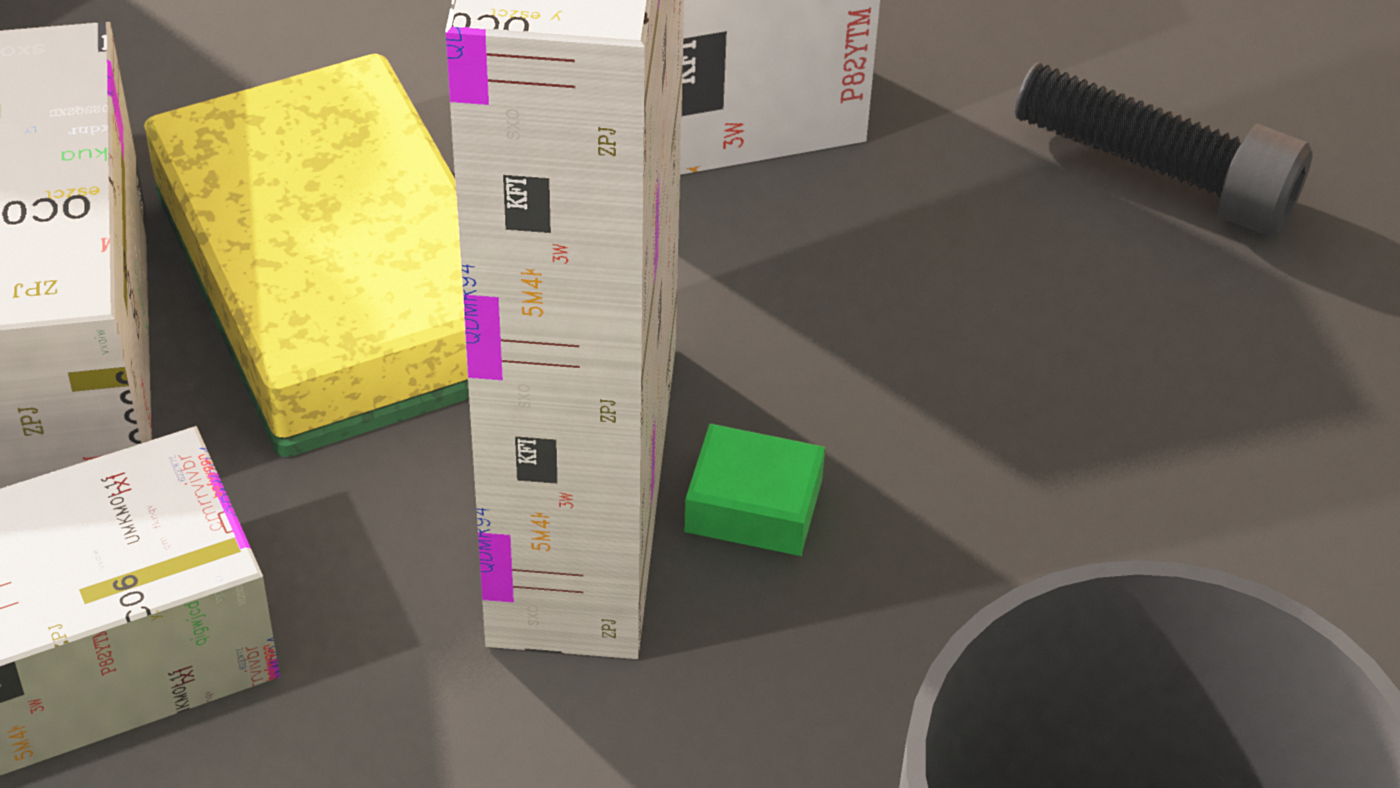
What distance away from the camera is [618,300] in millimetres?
477

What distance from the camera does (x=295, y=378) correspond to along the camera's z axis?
0.578 metres

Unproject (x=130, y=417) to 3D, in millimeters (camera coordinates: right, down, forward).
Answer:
(-123, 5, 565)

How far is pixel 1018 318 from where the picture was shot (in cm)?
63.0

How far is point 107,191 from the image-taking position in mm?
565

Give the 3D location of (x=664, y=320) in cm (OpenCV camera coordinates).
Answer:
(-0.8, -1.6, 56.1)

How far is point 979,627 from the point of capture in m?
0.433

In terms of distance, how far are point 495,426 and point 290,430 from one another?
98mm

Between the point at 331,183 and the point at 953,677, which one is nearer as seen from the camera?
the point at 953,677

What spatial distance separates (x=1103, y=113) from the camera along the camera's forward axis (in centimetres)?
65.3

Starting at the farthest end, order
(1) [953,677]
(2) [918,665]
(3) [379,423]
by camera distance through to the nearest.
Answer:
(3) [379,423]
(2) [918,665]
(1) [953,677]

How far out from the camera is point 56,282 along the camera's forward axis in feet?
1.795

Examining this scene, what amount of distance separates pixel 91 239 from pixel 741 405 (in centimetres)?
15.3

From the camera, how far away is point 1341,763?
44.6 centimetres

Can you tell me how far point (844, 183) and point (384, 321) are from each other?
0.439 feet

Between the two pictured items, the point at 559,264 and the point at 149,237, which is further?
the point at 149,237

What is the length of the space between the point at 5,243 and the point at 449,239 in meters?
0.103
